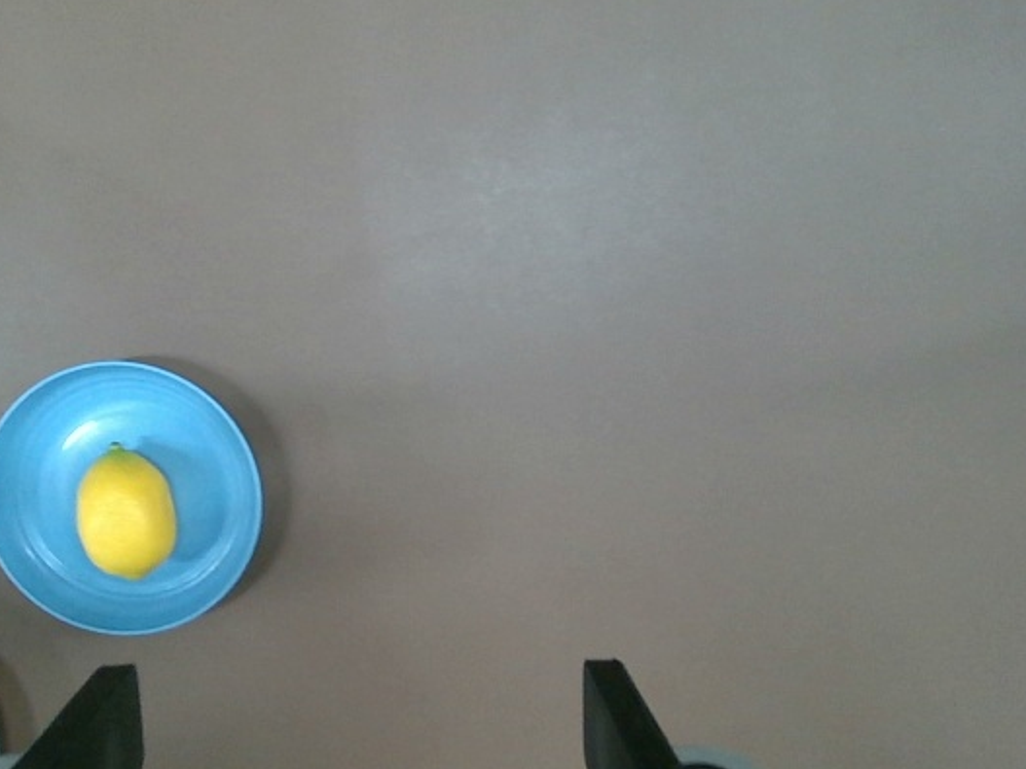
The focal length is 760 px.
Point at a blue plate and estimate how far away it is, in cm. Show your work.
Location: (90, 405)
Opposite edges: (120, 363), (120, 633)
Apparent size = 633 − 363 = 270 px
True size ≈ 19.4 cm
Depth = focal length × true size / apparent size = 760 × 19.4 / 270 = 54.6 cm
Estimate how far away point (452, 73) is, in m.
0.52
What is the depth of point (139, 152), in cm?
52.0
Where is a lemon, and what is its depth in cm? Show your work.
Location: (125, 511)
Opposite edges: (85, 476), (167, 557)
Apparent size = √((167 − 85)² + (557 − 476)²) = 115 px
True size ≈ 7.6 cm
Depth = focal length × true size / apparent size = 760 × 7.6 / 115 = 50.2 cm
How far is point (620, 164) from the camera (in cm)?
52.5
